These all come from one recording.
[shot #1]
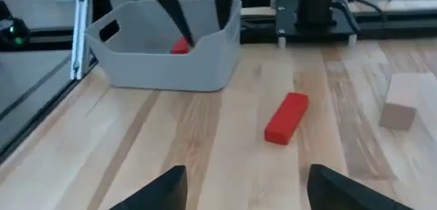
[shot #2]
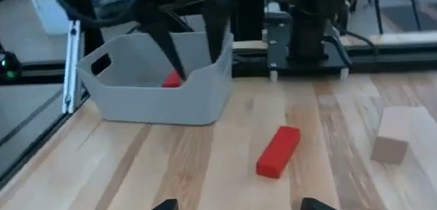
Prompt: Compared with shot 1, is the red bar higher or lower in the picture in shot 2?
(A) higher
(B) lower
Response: B

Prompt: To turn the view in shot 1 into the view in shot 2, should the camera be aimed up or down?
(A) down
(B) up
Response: B

